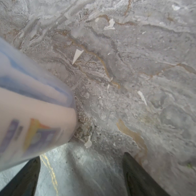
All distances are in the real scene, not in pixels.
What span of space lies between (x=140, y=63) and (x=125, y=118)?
53 millimetres

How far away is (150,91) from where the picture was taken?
111mm

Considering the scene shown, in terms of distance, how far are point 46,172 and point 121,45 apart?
0.15 m

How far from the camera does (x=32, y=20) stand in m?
0.17

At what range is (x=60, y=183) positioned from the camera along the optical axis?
0.364ft

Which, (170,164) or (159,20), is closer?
(170,164)

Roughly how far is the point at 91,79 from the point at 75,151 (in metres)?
0.07

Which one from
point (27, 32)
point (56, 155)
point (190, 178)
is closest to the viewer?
point (190, 178)

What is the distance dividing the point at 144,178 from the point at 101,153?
4.4cm

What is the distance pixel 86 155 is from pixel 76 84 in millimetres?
72

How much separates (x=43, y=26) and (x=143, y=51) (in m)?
0.14

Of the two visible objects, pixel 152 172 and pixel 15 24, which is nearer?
pixel 152 172

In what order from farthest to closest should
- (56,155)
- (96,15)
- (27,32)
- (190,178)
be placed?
(27,32)
(96,15)
(56,155)
(190,178)

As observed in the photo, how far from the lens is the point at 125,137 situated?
10.7 cm

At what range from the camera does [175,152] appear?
9.8 centimetres

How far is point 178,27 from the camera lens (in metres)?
0.12

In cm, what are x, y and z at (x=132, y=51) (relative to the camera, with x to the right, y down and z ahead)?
(3.5, -4.5, 12.1)

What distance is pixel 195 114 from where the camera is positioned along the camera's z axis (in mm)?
101

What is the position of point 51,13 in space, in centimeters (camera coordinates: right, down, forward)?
(-7.1, -12.0, 15.9)

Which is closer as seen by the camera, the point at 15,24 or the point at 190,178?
the point at 190,178

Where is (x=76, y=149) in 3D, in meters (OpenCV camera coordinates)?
(-0.023, 0.050, 0.114)

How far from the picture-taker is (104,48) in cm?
12.9

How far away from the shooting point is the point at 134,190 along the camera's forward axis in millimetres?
85
